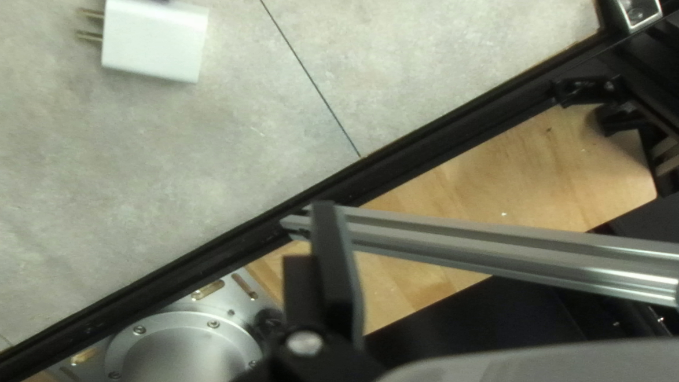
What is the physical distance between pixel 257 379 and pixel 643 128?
38.4 cm

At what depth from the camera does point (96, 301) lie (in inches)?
17.43

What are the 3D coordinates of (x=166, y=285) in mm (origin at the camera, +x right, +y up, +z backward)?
(-122, -66, -428)

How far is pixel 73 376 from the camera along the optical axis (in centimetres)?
46.5

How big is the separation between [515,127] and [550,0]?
8.1cm

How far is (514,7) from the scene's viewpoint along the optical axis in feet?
1.21

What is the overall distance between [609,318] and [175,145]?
38.7 centimetres

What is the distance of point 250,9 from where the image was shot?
34.7 cm

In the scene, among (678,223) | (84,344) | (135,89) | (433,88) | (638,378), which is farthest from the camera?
(678,223)

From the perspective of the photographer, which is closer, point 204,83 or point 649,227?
point 204,83

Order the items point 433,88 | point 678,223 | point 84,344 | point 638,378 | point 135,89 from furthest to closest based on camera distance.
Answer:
1. point 678,223
2. point 84,344
3. point 433,88
4. point 135,89
5. point 638,378

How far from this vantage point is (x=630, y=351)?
8.4 cm

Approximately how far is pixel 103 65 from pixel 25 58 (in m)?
0.05

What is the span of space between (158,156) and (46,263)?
4.69 inches

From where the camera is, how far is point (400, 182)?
39.6 centimetres

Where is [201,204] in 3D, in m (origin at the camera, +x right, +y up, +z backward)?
(-0.092, -0.009, -0.410)

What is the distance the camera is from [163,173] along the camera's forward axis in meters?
0.39

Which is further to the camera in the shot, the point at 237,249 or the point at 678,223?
the point at 678,223

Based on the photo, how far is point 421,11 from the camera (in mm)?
361

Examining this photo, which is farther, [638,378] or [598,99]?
[598,99]

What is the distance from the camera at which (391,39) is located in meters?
0.37

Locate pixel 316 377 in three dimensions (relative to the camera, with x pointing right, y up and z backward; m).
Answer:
(-0.004, -0.030, -0.098)

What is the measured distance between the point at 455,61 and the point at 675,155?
172 millimetres
